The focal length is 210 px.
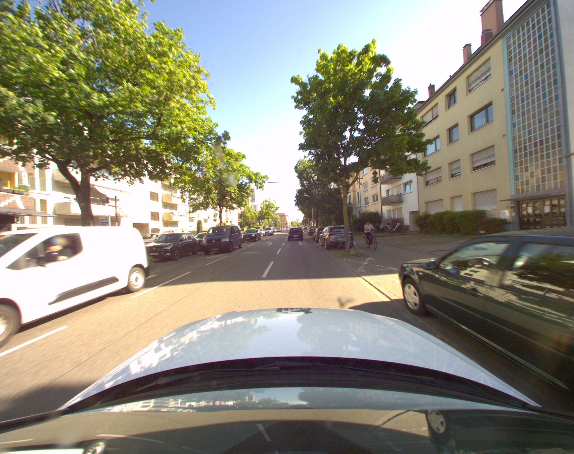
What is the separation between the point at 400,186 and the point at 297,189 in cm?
1267

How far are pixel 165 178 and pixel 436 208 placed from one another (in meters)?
21.6

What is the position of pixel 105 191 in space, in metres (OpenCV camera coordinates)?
(-17.84, -3.27, 20.71)

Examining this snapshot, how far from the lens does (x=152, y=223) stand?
29.4 meters

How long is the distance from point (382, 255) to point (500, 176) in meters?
10.1

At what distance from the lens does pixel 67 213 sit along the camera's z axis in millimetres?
17404

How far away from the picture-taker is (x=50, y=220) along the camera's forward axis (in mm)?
17138

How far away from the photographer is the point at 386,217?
30.2 meters

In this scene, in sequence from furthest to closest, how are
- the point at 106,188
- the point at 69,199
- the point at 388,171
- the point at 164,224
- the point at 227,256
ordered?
the point at 164,224 > the point at 106,188 > the point at 69,199 > the point at 227,256 > the point at 388,171

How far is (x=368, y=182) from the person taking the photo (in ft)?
119

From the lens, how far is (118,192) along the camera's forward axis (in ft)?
73.0

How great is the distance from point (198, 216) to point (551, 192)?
4449 centimetres

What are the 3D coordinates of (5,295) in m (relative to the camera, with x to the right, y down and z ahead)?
(-4.15, 0.99, 3.12)

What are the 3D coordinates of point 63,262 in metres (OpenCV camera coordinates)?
(-4.17, 0.67, 3.94)

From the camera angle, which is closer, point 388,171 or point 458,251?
point 458,251

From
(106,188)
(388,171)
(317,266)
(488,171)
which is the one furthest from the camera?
(106,188)

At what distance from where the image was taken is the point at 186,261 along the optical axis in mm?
11822

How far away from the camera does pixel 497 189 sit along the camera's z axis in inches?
532

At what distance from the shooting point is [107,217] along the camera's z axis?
21.7 meters

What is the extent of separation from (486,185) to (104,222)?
33032 millimetres

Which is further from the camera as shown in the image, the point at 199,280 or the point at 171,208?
the point at 171,208

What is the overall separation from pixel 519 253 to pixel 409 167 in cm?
845
